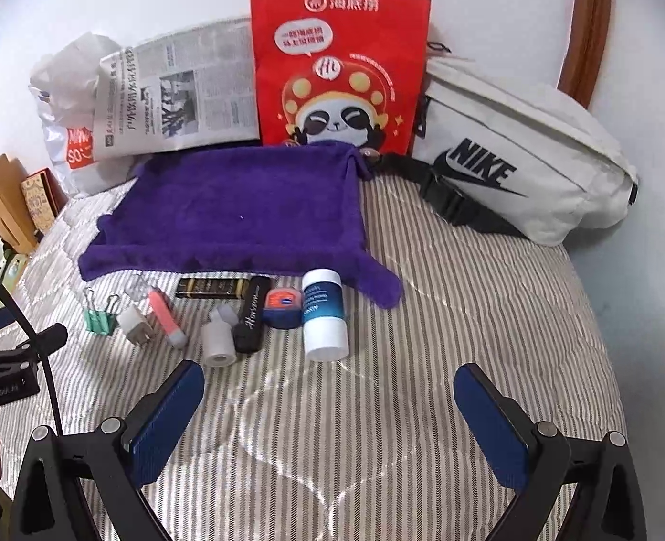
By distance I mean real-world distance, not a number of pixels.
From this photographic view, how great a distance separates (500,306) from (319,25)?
0.401 metres

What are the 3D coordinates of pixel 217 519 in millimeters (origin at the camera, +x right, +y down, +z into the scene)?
(-87, 188, 150)

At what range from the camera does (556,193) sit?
27.6 centimetres

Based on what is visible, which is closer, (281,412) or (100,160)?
(281,412)

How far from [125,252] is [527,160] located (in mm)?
489

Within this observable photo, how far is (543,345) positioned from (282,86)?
0.455 metres

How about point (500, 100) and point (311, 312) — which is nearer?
point (311, 312)

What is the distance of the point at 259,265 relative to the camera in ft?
0.932

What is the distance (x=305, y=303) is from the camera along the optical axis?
24.8 cm

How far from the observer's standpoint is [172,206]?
1.203 ft

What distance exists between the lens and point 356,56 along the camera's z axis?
1.012 feet

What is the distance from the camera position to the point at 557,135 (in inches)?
9.56

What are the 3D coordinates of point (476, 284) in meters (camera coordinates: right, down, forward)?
(0.158, 0.015, 0.296)

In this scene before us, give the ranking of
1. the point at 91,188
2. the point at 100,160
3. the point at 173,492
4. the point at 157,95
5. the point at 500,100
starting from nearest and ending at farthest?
the point at 173,492 → the point at 500,100 → the point at 100,160 → the point at 157,95 → the point at 91,188

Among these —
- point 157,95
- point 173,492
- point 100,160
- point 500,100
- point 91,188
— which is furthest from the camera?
point 91,188

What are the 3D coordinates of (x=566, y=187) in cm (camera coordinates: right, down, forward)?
(28.4, -10.3, 26.3)

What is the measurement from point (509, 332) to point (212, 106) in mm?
487

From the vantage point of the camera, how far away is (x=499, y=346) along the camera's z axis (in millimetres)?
249

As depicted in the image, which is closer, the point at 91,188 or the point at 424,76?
the point at 424,76

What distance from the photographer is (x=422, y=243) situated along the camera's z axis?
335mm

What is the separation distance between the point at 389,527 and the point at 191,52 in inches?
22.68

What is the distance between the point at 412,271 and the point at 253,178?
0.856 feet

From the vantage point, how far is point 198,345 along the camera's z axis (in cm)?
24.8
